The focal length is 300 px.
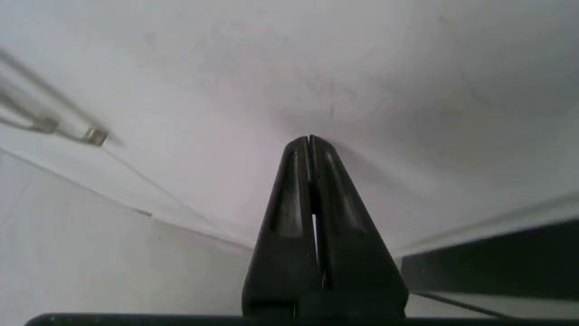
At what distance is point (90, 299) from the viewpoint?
896mm

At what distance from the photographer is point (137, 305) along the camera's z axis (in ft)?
2.869

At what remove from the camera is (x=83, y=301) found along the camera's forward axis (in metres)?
0.895

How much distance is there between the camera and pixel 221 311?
0.831 m
